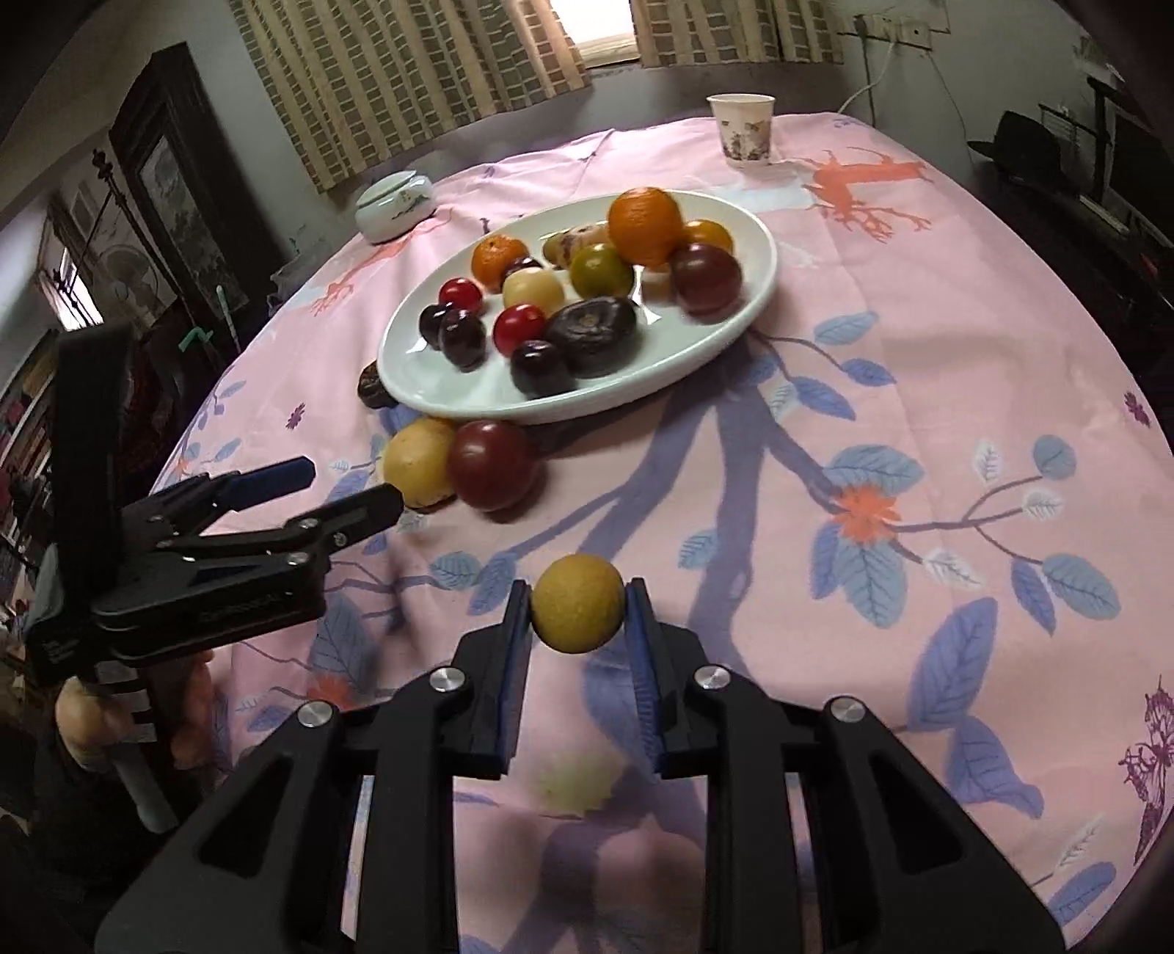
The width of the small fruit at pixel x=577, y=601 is 0.9 inches.
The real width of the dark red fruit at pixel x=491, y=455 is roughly 1.4 inches.
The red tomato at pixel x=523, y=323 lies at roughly 8.9 inches from the camera.
